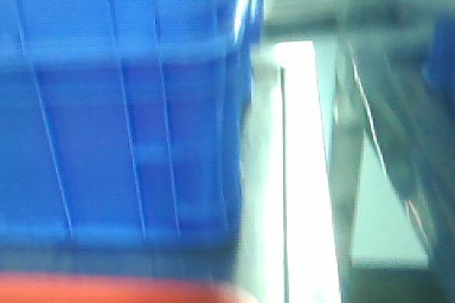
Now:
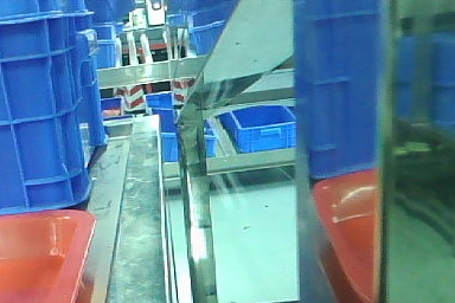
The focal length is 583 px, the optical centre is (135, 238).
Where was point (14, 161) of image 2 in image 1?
[167, 189]
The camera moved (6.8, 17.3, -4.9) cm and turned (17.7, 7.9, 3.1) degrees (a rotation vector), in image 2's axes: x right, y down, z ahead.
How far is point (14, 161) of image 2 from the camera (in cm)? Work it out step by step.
In image 1: (167, 189)
Lens distortion: small
With the camera's turn undone = (167, 189) rotated by (-17.7, -7.9, -3.1) degrees = (88, 372)
Disparity in y = 372 - 161 = 211 px
Pixels from centre = 372 - 238 = 134 px
Depth = (focal length * move down - pixels from centre * move ahead) / disparity = (583 * 17.3 - 134 * (-4.9)) / 211 = (10085.9 - (-656.6)) / 211 = 10742.5 / 211 = 50.9 cm
